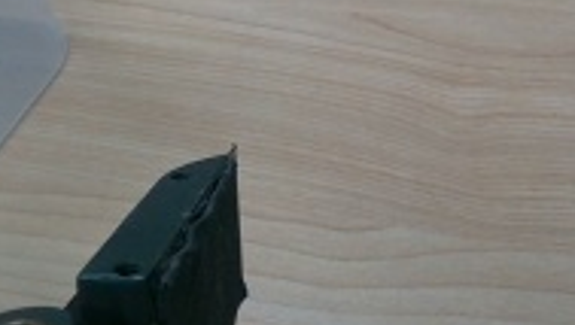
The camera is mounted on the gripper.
Q: Checking: how far is the point at x=506, y=44 from my camera right now (centimetres)? Digits only.
A: 23.4
Q: From the camera's viewpoint, is the point at x=564, y=4 closer in than the point at x=59, y=22?
A: Yes
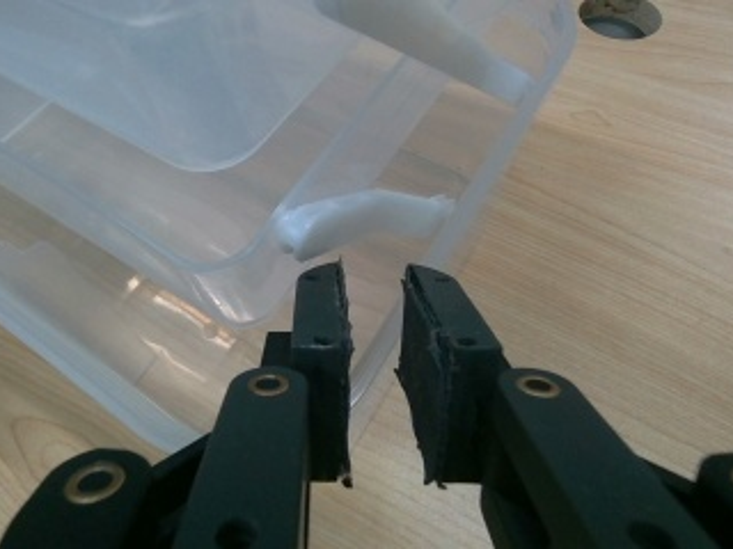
Q: Checking: how far is the point at x=546, y=257 from my camera right now (centimetres)? Digits only.
A: 24.0
Q: From the camera's viewpoint, is the point at x=225, y=520 closer in than the point at x=699, y=255?
A: Yes
